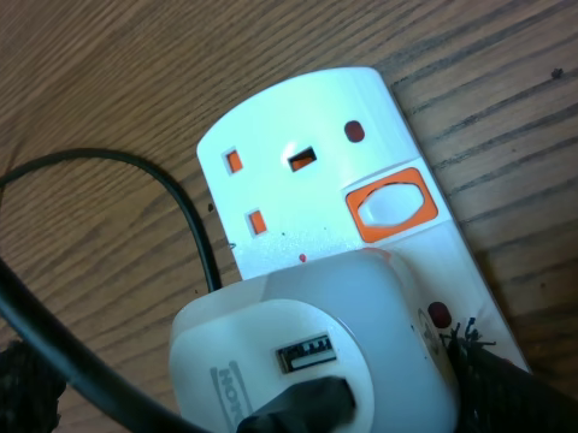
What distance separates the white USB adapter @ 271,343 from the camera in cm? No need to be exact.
9

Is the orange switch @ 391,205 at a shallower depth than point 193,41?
yes

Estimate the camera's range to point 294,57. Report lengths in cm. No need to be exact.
15

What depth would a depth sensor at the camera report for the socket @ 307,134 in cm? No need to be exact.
12

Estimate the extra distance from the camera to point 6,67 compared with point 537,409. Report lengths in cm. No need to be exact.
16

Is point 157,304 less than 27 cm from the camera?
yes

